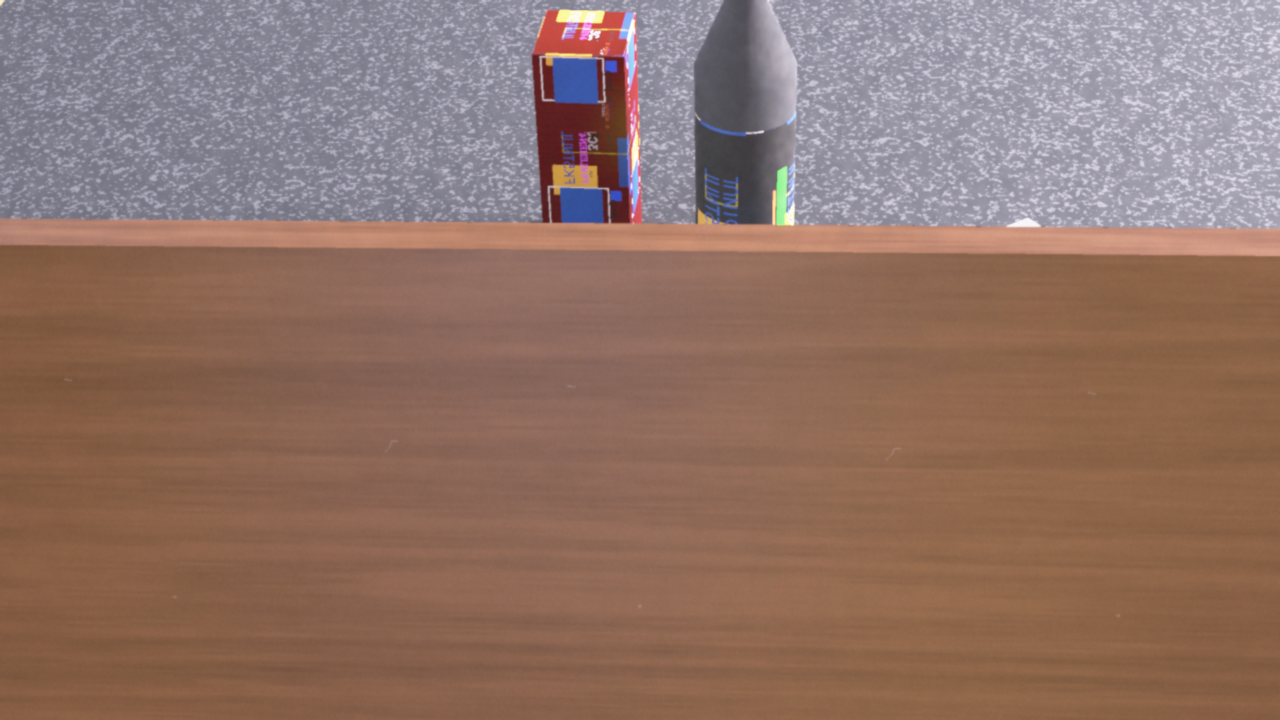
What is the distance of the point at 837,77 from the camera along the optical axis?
180.5 centimetres

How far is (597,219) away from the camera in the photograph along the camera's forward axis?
1.526m

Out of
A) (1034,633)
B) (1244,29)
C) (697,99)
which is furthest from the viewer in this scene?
(1244,29)

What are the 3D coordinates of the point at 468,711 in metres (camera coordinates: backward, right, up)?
(-0.934, -0.082, -0.169)

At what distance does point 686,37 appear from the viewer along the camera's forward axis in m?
1.879

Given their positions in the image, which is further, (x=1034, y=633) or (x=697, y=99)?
(x=697, y=99)

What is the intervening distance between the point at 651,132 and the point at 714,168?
28.9cm

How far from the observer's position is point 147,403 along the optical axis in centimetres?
83.3

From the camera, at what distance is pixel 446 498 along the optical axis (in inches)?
33.66

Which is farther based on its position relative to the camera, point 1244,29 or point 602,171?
point 1244,29

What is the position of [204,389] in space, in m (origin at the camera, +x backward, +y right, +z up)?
(-0.827, -0.185, -0.013)

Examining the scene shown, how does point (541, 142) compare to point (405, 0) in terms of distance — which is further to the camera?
point (405, 0)

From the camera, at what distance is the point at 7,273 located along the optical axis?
797 mm

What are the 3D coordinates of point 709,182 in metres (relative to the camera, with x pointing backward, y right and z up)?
(-1.462, 0.052, 0.134)

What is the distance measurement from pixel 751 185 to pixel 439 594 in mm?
633

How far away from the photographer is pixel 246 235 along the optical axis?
0.789 metres

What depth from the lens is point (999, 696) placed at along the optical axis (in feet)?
2.978

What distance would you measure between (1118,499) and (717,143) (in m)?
0.658

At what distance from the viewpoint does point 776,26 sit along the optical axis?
1.406 metres

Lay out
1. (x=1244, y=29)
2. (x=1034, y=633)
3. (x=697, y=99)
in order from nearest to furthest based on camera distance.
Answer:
(x=1034, y=633)
(x=697, y=99)
(x=1244, y=29)

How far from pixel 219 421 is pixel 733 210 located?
2.265 feet

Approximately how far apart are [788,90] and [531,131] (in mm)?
378

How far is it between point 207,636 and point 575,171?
0.668m
